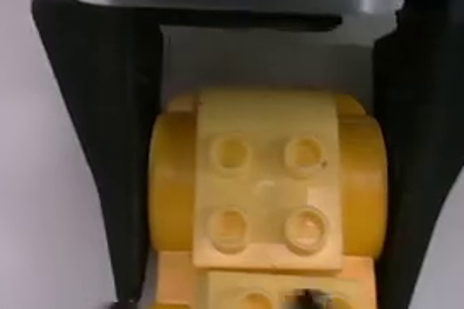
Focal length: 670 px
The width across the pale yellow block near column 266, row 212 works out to 3.1 cm.
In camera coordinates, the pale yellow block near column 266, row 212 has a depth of 14.4 cm.
